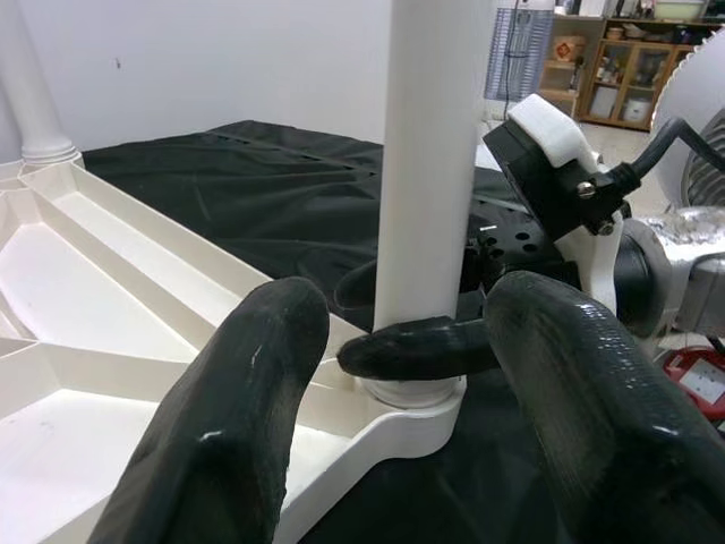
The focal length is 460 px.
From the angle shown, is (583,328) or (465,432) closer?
(583,328)

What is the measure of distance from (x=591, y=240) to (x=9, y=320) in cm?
34.3

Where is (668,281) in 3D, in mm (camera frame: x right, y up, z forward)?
(138, -6, 208)

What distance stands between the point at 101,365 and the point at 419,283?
0.17 m

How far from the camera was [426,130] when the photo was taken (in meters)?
0.17

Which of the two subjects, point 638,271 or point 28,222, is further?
point 28,222

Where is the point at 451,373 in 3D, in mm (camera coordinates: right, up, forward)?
(37, -45, 199)

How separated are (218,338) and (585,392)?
0.06 meters

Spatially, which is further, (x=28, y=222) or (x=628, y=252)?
(x=28, y=222)

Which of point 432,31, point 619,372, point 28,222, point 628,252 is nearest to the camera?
point 619,372

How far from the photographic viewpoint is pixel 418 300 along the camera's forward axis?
20.2 cm

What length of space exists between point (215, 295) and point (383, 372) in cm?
17.3

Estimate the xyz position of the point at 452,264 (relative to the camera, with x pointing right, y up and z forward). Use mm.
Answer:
(37, 2, 196)

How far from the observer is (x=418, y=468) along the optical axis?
228mm

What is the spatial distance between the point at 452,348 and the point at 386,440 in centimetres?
6.1

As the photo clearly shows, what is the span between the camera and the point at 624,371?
61 mm

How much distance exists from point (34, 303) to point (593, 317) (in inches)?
13.98

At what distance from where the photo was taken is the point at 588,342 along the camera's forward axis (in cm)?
6.6

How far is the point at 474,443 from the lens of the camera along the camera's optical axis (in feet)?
0.80

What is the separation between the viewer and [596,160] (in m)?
0.19

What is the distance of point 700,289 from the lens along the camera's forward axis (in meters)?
0.21

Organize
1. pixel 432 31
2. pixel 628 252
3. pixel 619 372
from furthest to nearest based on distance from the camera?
1. pixel 628 252
2. pixel 432 31
3. pixel 619 372

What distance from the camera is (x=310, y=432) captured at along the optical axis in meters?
0.24
